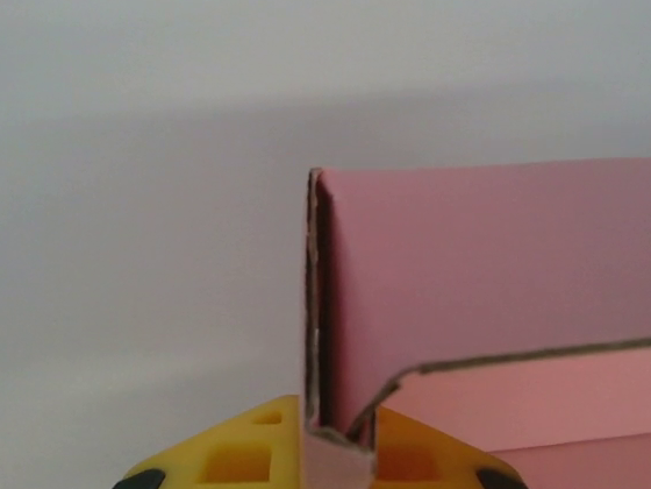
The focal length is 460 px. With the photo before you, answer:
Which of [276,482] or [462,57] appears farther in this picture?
[462,57]

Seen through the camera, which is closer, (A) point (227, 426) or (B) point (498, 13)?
(A) point (227, 426)

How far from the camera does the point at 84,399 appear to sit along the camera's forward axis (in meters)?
0.23

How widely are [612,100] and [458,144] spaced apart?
0.398 feet

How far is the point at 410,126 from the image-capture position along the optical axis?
296 mm

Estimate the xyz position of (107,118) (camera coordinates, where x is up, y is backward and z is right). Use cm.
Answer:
(7.7, -27.7, -13.4)

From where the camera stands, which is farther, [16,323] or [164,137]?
[164,137]

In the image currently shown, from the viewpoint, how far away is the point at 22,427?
0.22 m

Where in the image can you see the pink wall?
(509, 286)

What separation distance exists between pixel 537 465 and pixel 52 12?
36.4 cm

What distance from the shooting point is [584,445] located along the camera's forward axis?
117 millimetres

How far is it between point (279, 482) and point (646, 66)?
394 millimetres

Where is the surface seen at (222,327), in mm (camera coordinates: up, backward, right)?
(-45, -245, -56)

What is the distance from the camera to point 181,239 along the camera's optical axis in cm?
25.8

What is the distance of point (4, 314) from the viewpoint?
0.24 meters

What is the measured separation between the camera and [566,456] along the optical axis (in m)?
0.12

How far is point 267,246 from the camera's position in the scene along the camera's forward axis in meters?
0.26

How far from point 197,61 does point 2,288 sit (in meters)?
0.18
